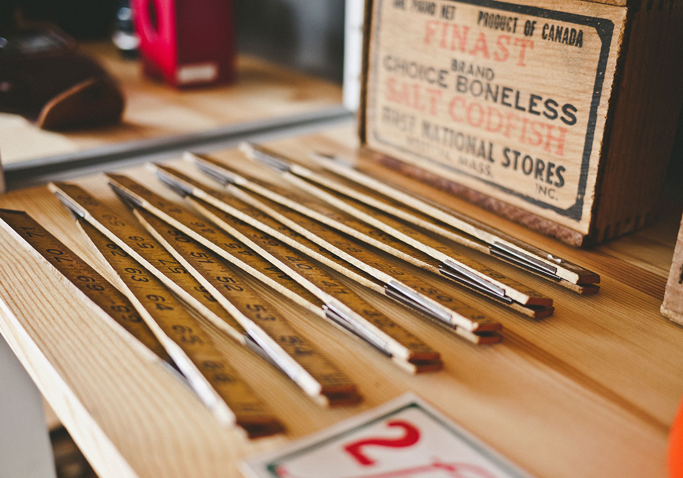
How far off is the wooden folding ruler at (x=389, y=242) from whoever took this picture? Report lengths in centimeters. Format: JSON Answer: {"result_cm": 40.0}
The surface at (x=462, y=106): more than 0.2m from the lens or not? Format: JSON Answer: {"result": true}
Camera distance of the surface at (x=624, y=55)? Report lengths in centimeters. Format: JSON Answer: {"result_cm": 37.6}
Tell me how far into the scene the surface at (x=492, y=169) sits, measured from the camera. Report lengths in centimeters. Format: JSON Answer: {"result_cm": 44.2}
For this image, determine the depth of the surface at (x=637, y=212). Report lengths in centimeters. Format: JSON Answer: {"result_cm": 42.5}
